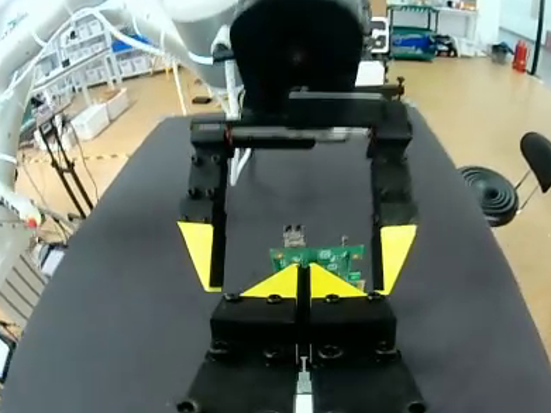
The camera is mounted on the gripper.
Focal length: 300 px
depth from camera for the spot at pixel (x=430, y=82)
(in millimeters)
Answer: Approx. 2631 mm.
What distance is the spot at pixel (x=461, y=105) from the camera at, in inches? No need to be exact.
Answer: Approx. 86 in.
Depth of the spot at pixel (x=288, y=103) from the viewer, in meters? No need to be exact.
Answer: Approx. 0.16 m.
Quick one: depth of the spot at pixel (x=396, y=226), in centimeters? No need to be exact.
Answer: Approx. 14 cm.
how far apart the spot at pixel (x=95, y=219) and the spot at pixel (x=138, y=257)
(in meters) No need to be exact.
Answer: Approx. 0.16 m.
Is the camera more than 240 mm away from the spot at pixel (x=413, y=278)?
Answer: Yes.
